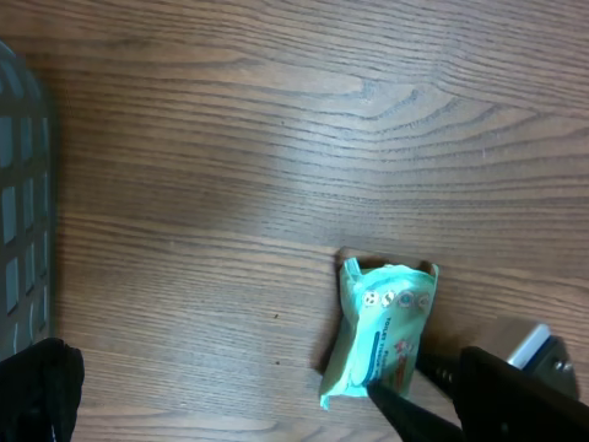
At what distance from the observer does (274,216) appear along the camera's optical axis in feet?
0.962

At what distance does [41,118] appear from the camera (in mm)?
227

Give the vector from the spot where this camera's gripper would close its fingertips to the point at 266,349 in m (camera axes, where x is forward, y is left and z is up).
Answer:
(0.226, 0.014, -0.070)

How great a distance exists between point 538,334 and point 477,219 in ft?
0.369

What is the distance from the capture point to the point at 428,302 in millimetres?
305

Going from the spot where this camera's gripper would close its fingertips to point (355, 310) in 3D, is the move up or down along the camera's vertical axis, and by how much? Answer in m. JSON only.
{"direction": "down", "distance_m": 0.030}

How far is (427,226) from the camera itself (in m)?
0.310

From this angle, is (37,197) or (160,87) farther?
(160,87)

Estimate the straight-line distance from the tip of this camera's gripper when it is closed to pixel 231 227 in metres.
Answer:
0.202

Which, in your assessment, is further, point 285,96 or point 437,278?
point 437,278

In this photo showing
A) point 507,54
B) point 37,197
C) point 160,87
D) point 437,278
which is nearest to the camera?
point 37,197

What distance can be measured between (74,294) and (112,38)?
7.31 inches

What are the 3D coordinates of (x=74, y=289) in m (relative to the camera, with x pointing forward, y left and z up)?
(0.289, 0.167, -0.052)

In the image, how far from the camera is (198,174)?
0.279 m

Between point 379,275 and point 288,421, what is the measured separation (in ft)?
0.516

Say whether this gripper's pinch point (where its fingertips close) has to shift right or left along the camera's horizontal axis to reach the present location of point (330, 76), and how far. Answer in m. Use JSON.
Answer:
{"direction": "right", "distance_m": 0.032}

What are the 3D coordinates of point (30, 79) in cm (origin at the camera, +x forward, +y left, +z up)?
(21.7, 15.3, 8.2)

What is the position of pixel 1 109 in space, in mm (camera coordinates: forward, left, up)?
(174, 137, 52)

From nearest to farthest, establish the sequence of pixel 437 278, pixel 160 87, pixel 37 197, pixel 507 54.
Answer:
1. pixel 37 197
2. pixel 160 87
3. pixel 507 54
4. pixel 437 278

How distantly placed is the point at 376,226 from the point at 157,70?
0.622 ft

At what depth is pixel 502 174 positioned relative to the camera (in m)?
0.306

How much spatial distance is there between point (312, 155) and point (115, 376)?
0.772 ft

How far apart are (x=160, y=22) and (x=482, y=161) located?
0.803ft

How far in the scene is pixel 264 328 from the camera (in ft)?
1.036

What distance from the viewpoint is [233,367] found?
0.322 meters

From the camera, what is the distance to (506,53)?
0.284 m

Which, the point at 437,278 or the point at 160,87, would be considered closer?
the point at 160,87
